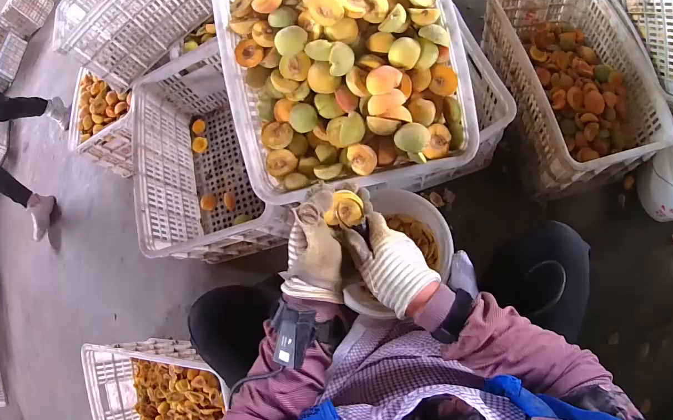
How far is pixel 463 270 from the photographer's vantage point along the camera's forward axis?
1.843 ft

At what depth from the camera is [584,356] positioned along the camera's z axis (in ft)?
0.901

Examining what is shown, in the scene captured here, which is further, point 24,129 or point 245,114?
point 24,129

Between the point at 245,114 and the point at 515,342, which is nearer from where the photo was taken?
the point at 515,342

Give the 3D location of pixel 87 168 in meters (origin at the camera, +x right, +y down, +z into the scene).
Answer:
(-1.152, -0.173, 1.259)

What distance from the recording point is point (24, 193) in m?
1.156

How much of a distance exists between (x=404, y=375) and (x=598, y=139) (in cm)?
73.4

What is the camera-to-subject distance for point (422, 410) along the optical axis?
25.5 cm

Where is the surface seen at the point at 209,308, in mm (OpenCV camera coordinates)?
(-190, 150, 474)

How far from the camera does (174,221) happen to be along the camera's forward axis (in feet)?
2.826

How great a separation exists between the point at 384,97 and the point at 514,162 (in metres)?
0.527

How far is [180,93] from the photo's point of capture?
0.931 m

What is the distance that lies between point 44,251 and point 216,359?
1452 millimetres

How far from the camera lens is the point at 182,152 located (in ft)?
3.271

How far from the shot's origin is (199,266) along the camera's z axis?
1008mm

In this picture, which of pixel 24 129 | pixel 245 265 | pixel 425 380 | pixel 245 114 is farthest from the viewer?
pixel 24 129

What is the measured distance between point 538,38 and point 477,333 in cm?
87.0

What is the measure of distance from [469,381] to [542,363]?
0.114 m

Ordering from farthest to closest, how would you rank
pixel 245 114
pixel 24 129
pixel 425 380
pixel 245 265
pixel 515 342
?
pixel 24 129, pixel 245 265, pixel 245 114, pixel 425 380, pixel 515 342

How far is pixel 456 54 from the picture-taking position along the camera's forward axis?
0.447 m

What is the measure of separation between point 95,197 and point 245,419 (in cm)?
130.3

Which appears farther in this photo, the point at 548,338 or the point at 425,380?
the point at 425,380

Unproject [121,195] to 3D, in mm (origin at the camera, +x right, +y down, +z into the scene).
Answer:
(-853, -46, 1162)
